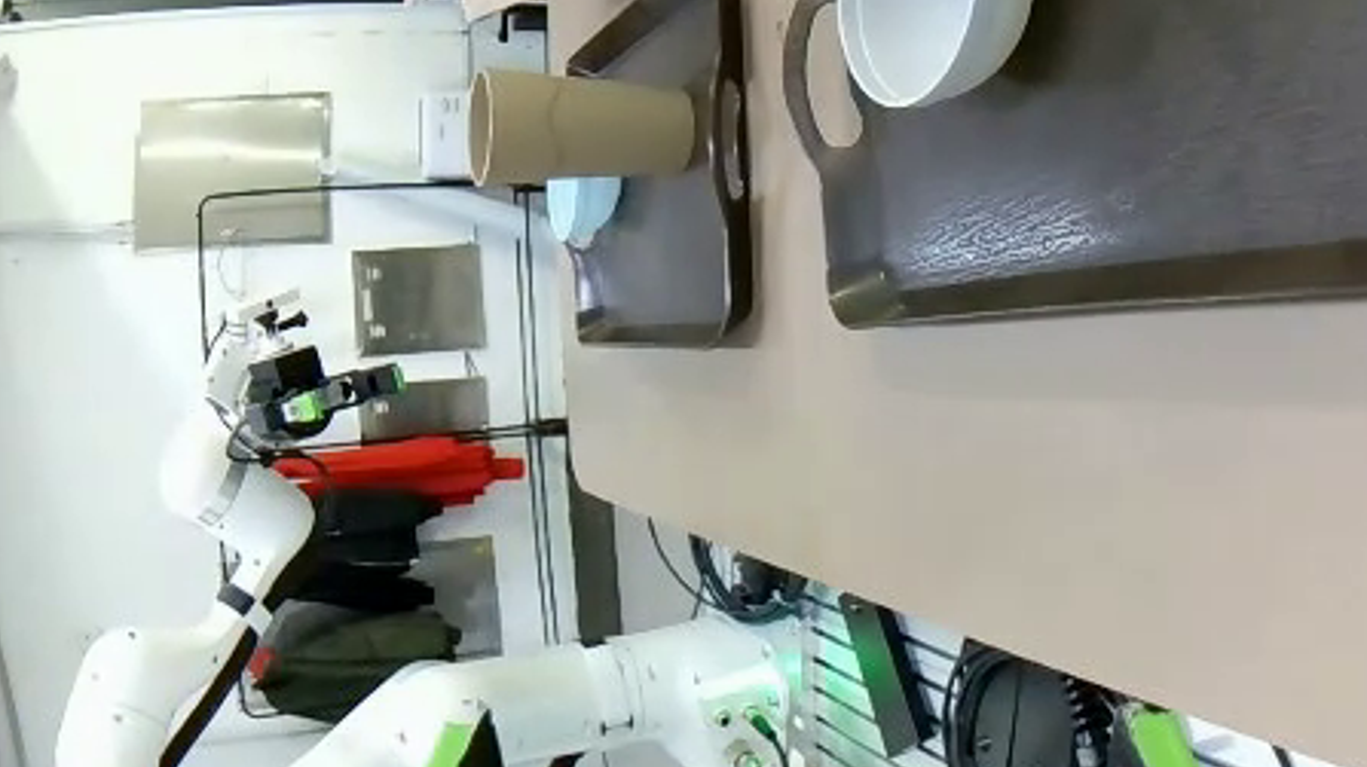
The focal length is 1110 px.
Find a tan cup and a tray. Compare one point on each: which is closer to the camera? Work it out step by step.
Tan cup: pixel (542, 126), depth ≈ 73.8 cm
Tray: pixel (1227, 117), depth ≈ 36.4 cm
Compare the depths: 36.4 < 73.8
Closer to the camera: tray
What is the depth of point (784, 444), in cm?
73.5
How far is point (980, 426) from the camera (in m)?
0.534
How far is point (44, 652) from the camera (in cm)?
364.3
